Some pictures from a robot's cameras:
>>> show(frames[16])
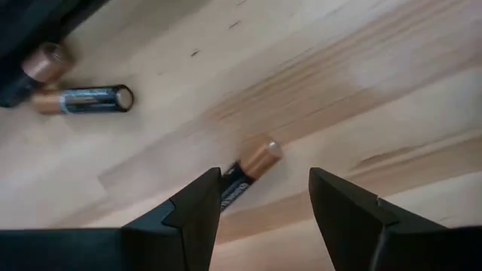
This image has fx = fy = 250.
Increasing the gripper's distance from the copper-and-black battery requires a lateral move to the right.
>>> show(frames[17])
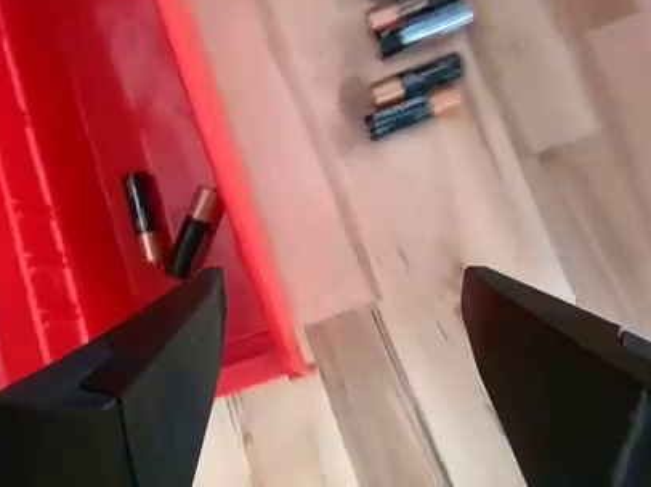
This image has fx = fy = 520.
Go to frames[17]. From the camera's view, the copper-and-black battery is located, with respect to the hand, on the right.
